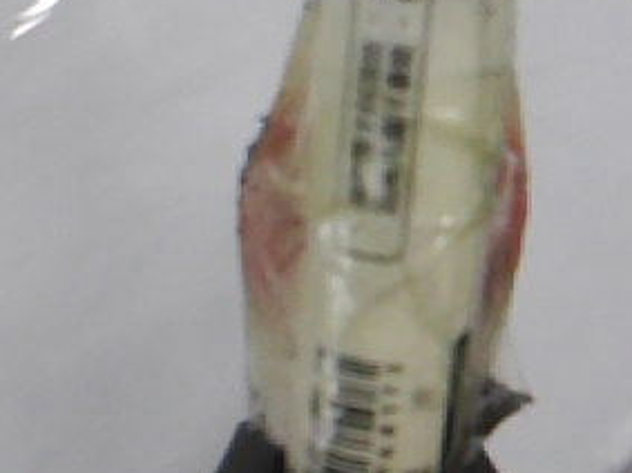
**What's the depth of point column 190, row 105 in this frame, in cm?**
19 centimetres

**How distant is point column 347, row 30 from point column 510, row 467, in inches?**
6 inches

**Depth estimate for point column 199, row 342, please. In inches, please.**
8 inches

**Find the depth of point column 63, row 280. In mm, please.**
190 millimetres

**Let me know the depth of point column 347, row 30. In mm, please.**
83 millimetres

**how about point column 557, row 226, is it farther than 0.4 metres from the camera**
No

